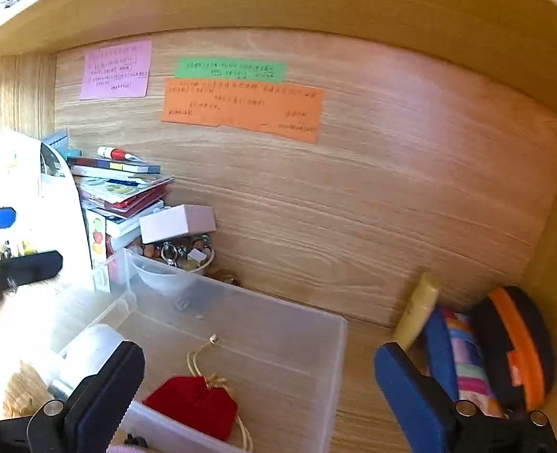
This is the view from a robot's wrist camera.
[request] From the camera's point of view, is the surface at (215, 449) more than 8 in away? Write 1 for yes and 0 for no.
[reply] 0
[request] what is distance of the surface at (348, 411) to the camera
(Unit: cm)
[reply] approximately 24.2 cm
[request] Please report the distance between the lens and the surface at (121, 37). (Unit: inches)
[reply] approximately 12.8 in
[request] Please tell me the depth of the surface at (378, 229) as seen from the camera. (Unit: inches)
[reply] approximately 13.4 in
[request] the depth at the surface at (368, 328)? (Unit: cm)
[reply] approximately 36.6 cm
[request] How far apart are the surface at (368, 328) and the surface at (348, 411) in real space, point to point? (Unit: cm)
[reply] approximately 14.0 cm
